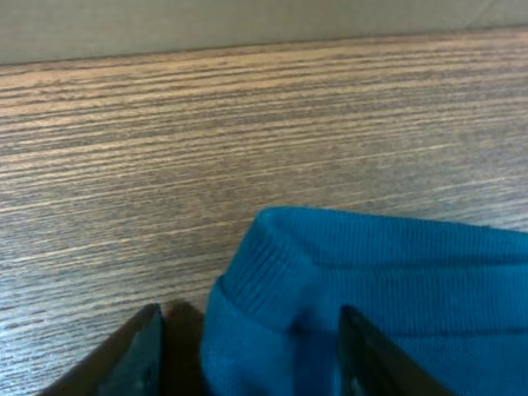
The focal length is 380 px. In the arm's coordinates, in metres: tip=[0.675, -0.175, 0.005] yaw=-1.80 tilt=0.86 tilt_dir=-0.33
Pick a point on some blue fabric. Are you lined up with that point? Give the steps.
Blue fabric: pixel (501, 303)
Where the gripper would land if lowered straight down: (250, 323)
Offset right in the image ~ 0.071 m
Offset up in the image ~ 0.005 m
Image right, in the arm's axes = (cos(yaw), sin(yaw)) = (cos(-1.80), sin(-1.80)) = (-0.227, -0.974)
Image up, in the arm's axes = (-sin(yaw), cos(yaw)) = (0.974, -0.227)
Move = offset right * image right + offset up * image up = 0.071 * (-0.227, -0.974) + 0.005 * (0.974, -0.227) = (-0.011, -0.070) m
Goal = tip + move = (0.675, -0.175) + (-0.011, -0.070) = (0.664, -0.245) m
Distance to move = sqrt((-0.011)**2 + (-0.070)**2) = 0.071 m
Lined up (within 0.02 m)? 0.071 >= 0.02, so no
